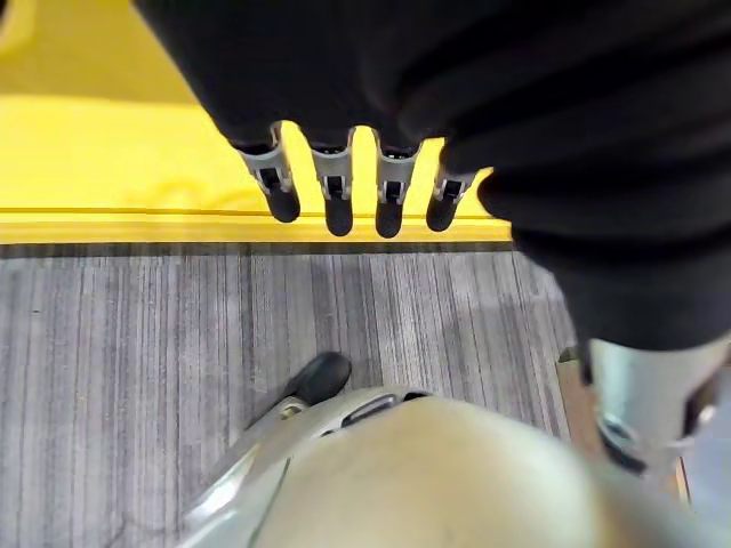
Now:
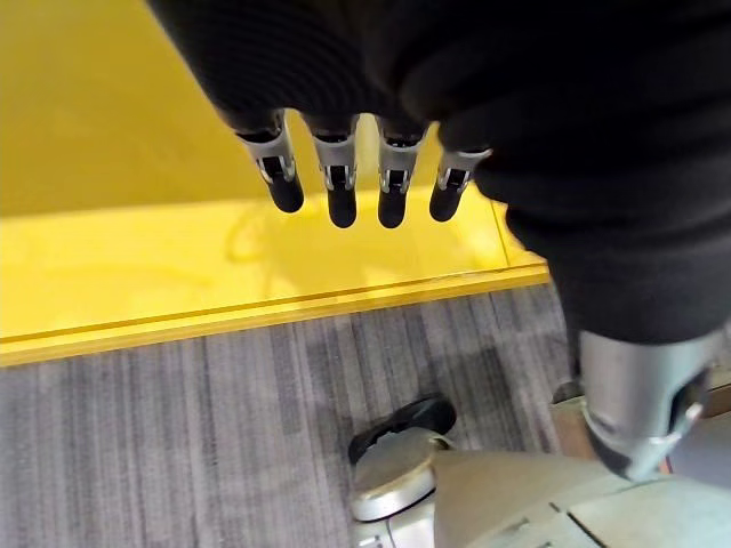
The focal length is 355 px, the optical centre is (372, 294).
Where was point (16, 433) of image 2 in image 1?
out of view
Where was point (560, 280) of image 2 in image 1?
on the gripper
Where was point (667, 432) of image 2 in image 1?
on the gripper
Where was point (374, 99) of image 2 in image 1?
on the gripper
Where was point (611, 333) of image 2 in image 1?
on the gripper
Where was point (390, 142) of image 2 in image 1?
on the gripper
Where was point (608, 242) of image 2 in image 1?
on the gripper
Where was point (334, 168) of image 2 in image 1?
on the gripper
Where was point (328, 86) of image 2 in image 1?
on the gripper
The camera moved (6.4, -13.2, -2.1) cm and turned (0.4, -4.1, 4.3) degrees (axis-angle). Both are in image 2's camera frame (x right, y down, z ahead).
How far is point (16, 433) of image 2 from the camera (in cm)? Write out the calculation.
In image 1: out of view, so can't triangulate
Estimated depth ≈ 53.0 cm
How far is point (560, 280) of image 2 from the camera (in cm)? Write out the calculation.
In image 1: it moves with the camera, so can't triangulate
Estimated depth ≈ 7.9 cm
